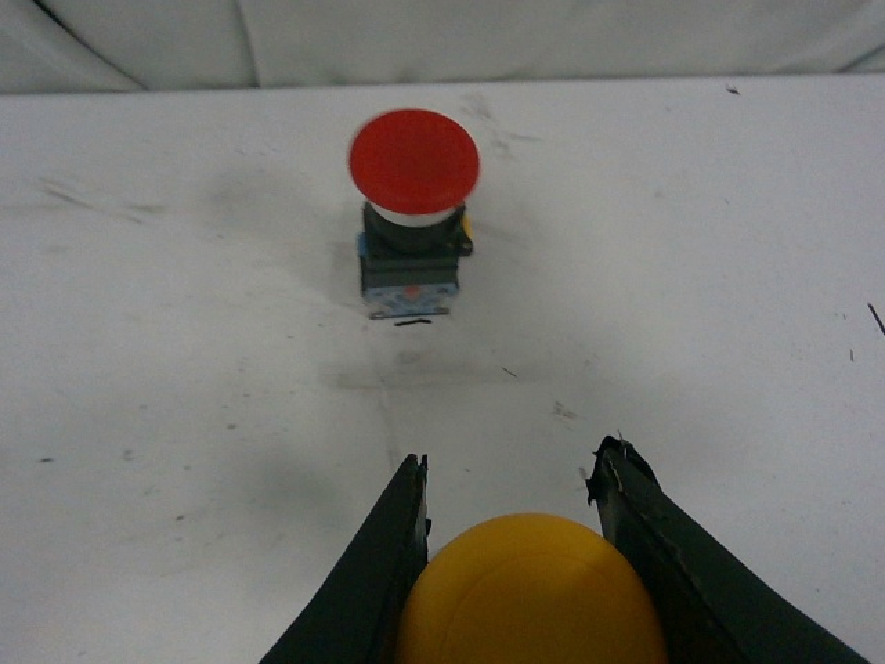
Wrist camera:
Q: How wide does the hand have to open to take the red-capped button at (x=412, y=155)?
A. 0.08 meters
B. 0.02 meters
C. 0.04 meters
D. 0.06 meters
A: C.
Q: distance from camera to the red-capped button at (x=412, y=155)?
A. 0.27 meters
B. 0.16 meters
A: B.
